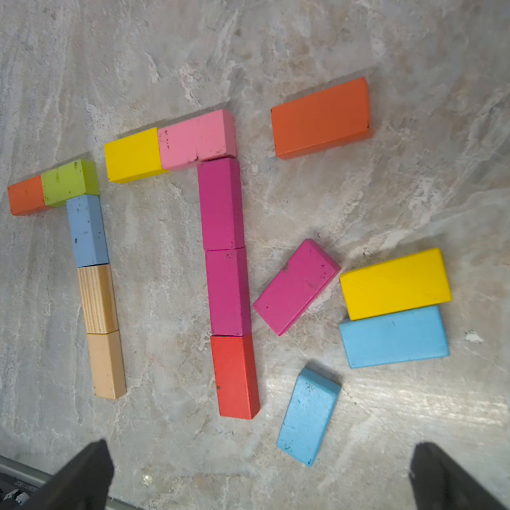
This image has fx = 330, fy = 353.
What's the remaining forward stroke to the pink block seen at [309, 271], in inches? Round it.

5 inches or so.

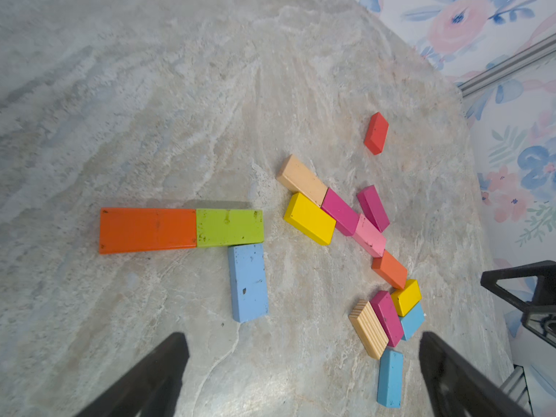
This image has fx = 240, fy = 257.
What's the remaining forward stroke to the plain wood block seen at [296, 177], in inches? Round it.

7 inches or so.

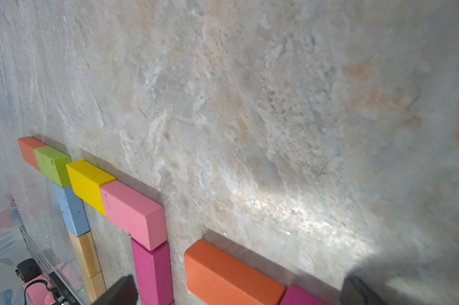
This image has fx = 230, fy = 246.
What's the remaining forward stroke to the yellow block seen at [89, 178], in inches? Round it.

4 inches or so.

